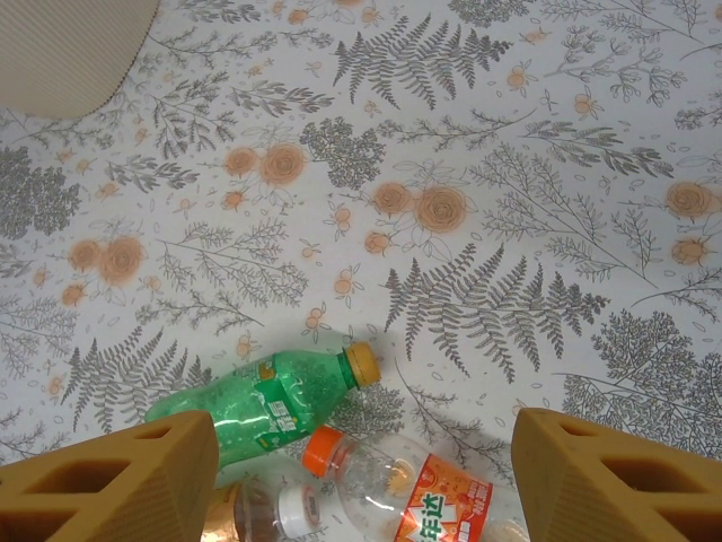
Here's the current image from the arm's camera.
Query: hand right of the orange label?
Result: Nope
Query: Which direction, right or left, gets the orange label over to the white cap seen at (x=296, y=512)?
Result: Left
